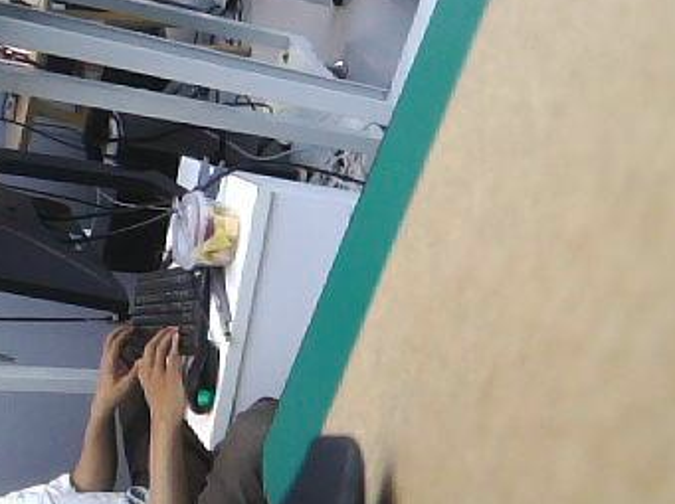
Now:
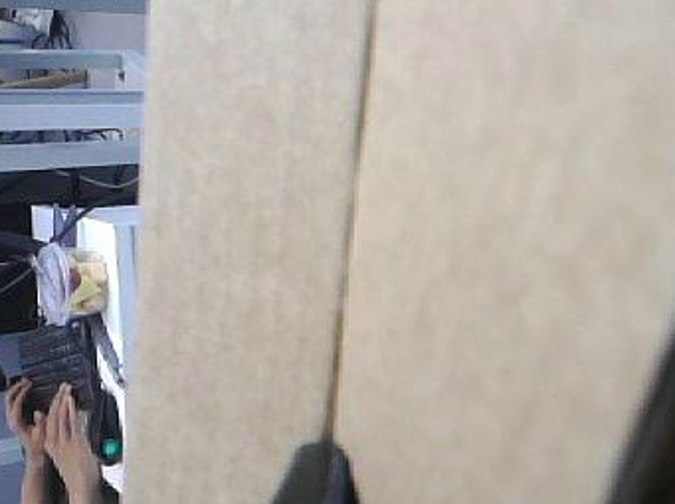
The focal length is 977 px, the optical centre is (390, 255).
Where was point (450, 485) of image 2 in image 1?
moved
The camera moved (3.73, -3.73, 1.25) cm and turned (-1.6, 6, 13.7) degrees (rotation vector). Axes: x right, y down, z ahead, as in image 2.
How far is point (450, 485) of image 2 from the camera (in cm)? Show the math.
Same point in image 1: it moved, so can't triangulate
Estimated depth ≈ 8.2 cm
